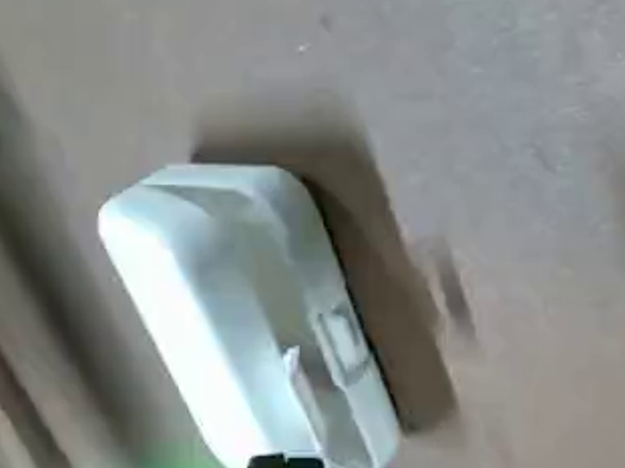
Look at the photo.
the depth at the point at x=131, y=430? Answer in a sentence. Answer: From the look of it, the point at x=131, y=430 is 47.8 centimetres from the camera.
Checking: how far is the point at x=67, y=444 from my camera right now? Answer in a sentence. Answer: The point at x=67, y=444 has a depth from the camera of 63.5 centimetres.
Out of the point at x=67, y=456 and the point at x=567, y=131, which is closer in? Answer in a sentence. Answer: Depth-wise, of the point at x=67, y=456 and the point at x=567, y=131, the nearer is the point at x=567, y=131.
